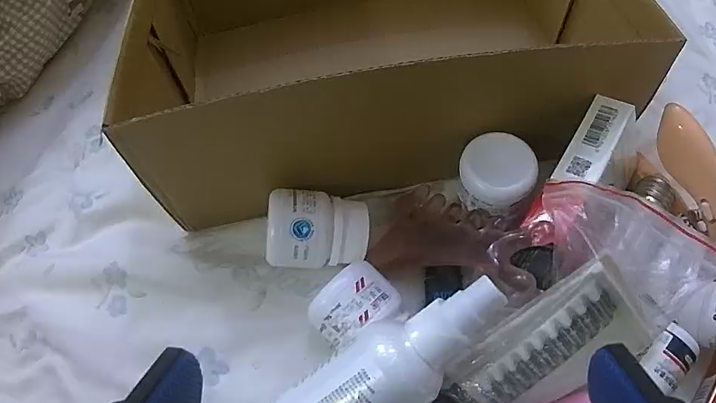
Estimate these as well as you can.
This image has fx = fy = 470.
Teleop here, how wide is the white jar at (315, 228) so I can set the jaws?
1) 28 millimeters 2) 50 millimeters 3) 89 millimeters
2
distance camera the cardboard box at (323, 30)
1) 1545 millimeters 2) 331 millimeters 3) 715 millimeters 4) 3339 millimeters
2
